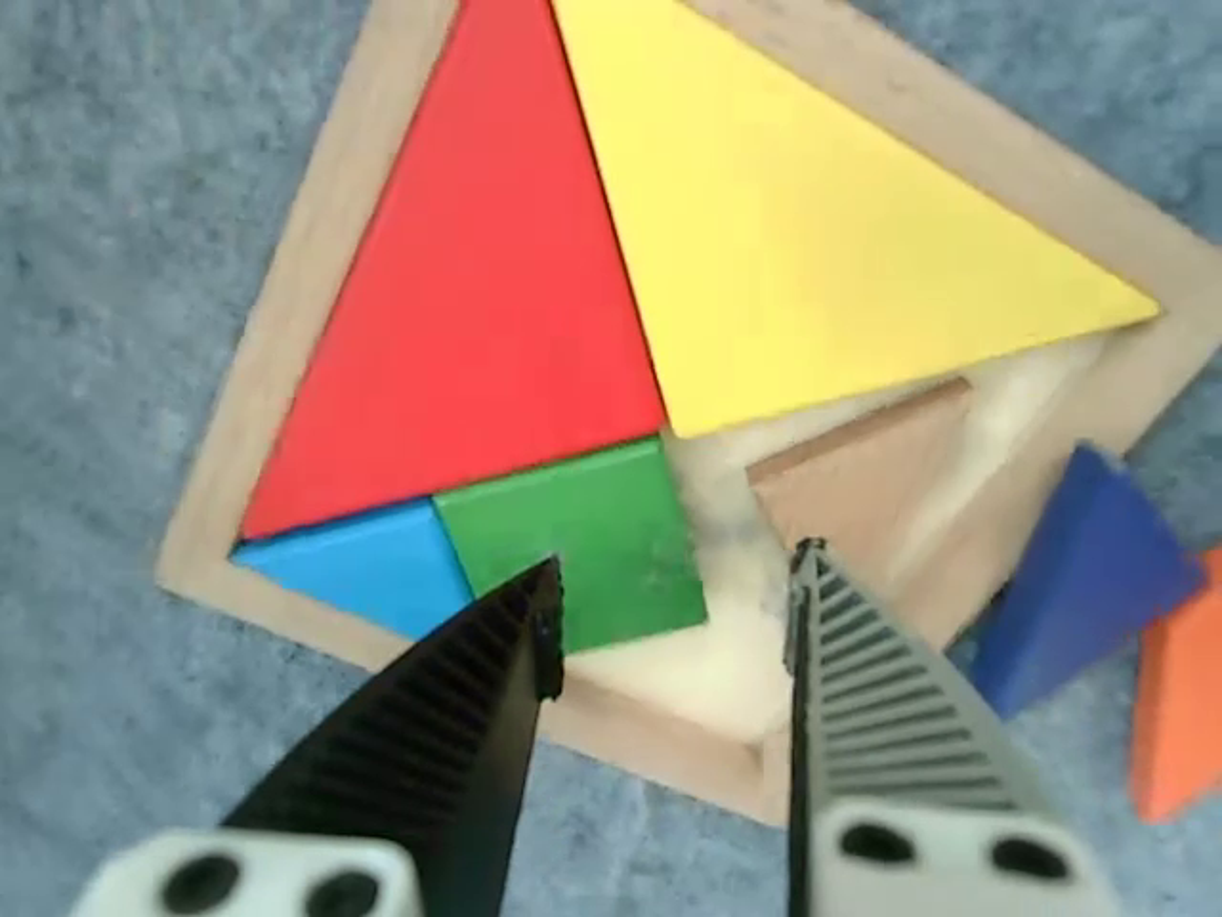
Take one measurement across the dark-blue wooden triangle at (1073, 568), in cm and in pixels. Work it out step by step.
True span ~ 3.4 cm
Edges: (979, 646), (1152, 505)
Span in pixels = sqrt((1152 - 979)**2 + (646 - 505)**2) = 223 px
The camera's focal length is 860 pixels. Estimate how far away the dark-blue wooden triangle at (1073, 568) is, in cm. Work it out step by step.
Distance = focal length * true span / span in pixels = 860 * 3.4 / 223 = 13.1 cm
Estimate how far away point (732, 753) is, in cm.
15.9
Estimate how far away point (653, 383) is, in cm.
12.2
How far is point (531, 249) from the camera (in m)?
0.113
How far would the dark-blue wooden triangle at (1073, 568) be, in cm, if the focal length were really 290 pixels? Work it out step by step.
Distance = focal length * true span / span in pixels = 290 * 3.4 / 223 = 4.4 cm
